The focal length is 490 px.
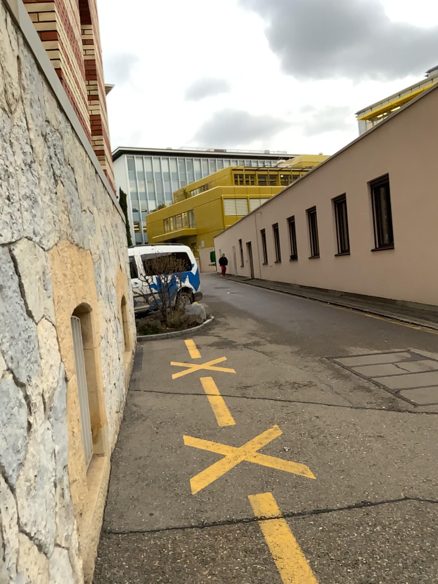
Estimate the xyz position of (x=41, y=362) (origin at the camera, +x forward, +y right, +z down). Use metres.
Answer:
(1.79, -0.65, 0.28)

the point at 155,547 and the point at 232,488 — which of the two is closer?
the point at 155,547

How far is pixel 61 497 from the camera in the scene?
1.83 meters

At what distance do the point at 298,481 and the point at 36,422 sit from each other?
1940mm

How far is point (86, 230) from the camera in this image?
3500 mm

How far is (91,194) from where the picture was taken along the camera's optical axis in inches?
151

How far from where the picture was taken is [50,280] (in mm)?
1963

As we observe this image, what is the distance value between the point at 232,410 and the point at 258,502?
172 cm

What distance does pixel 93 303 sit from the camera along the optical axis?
339 centimetres

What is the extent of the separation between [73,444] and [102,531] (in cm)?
67

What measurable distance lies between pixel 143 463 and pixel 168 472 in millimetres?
247

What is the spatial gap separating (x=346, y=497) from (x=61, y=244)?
2.13m

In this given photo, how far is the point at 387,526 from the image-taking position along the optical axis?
8.27 ft

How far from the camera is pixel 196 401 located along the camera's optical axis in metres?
4.89

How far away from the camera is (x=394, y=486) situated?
9.64ft

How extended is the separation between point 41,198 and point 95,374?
1.65 meters

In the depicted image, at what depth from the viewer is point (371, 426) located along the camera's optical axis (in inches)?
154

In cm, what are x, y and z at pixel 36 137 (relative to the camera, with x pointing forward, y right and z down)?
(194, -72, -59)

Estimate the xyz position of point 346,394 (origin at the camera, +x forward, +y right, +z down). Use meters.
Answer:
(4.74, 1.25, 1.06)
